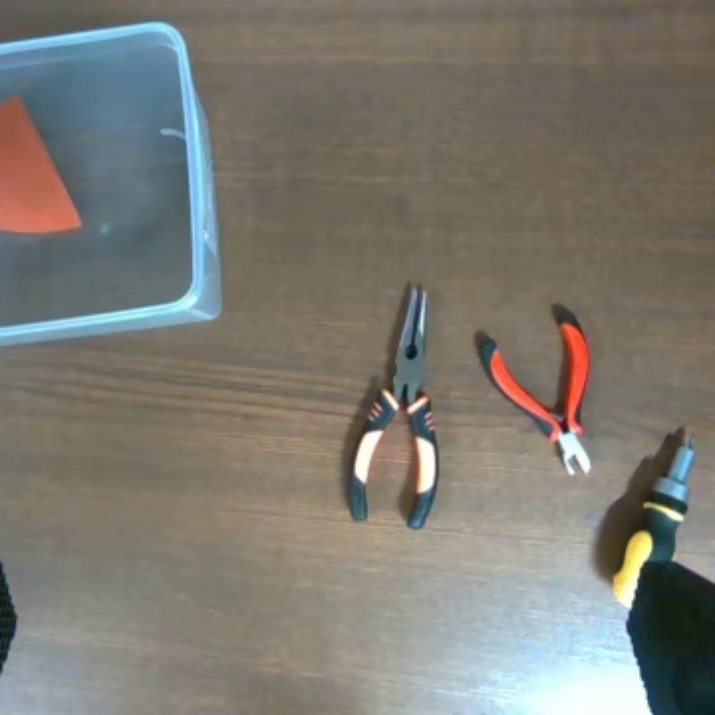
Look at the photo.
| the pliers at (408,396) horizontal side vs hand | Right. |
| the pliers at (408,396) range from camera | 452 millimetres. |
